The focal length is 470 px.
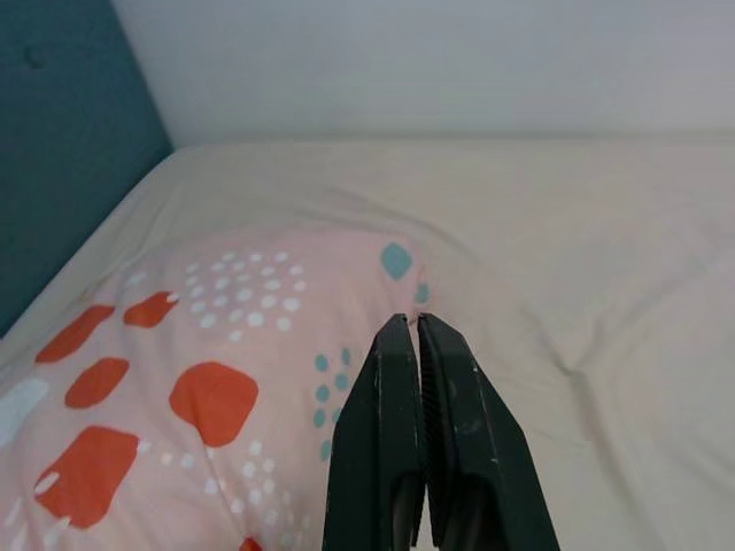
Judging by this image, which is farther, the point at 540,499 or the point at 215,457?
the point at 215,457

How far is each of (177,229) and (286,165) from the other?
226 mm

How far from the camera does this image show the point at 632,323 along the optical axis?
0.517 m

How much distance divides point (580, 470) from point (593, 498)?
0.080 ft

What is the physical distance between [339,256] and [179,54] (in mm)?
658

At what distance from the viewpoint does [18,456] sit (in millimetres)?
289

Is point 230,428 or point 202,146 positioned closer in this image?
point 230,428

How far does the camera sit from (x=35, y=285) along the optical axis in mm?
680

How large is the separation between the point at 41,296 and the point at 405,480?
0.774m

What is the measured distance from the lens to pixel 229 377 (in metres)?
0.330

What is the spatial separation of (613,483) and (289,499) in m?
0.272

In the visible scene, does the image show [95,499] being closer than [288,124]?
Yes

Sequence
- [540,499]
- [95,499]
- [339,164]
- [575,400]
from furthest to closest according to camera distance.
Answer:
1. [339,164]
2. [575,400]
3. [95,499]
4. [540,499]

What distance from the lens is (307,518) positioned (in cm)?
31.6

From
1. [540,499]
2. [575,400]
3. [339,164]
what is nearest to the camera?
[540,499]

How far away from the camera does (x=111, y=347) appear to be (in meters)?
0.354

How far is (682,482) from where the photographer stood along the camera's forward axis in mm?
385

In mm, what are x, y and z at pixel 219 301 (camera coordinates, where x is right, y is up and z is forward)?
(-123, -25, 383)

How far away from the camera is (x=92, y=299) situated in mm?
435

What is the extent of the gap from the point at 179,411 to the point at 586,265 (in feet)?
1.653

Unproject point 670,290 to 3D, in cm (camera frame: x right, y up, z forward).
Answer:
(35.4, -2.4, 54.7)

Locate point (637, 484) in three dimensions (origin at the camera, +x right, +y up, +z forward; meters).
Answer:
(0.224, -0.178, 0.387)

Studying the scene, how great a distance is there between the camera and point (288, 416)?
32.9cm
